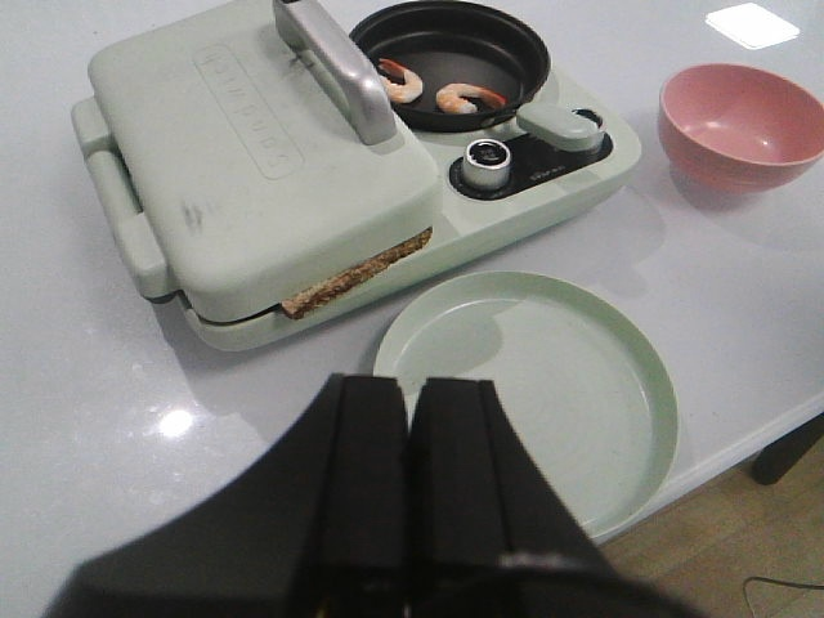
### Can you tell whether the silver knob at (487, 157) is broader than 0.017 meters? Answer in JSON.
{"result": true}

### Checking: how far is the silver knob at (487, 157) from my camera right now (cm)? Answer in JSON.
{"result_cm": 43.3}

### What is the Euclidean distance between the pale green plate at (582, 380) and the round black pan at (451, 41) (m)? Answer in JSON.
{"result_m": 0.327}

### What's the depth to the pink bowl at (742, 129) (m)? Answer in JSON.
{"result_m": 0.564}

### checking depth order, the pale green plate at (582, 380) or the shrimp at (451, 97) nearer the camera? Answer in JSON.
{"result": "pale green plate"}

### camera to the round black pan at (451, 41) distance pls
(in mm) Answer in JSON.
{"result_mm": 565}

